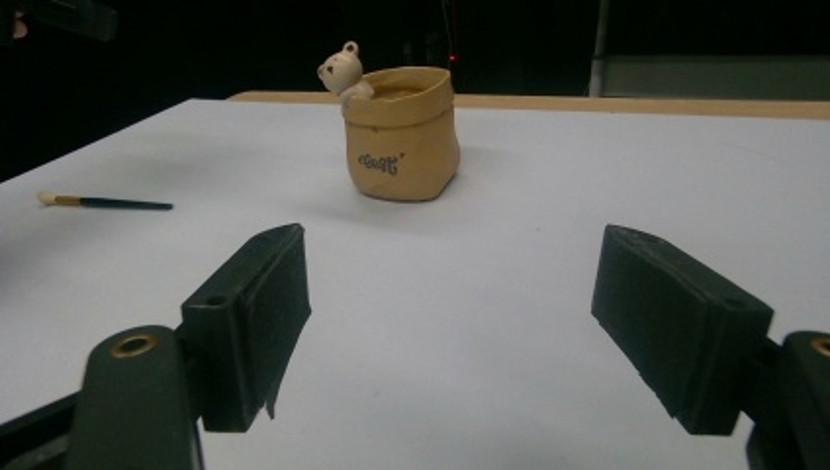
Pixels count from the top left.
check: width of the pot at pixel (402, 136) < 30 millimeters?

No

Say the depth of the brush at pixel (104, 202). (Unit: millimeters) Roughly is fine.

384 millimeters

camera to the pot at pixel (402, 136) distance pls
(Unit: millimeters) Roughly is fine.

275 millimeters

